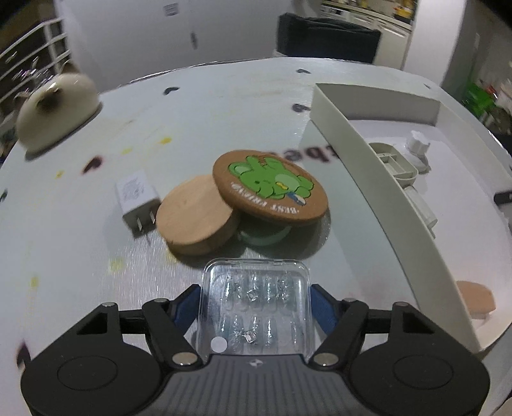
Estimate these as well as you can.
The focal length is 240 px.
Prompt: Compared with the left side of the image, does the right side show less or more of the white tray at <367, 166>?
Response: more

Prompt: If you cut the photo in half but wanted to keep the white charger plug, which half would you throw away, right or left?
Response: right

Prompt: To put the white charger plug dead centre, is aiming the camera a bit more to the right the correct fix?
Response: no

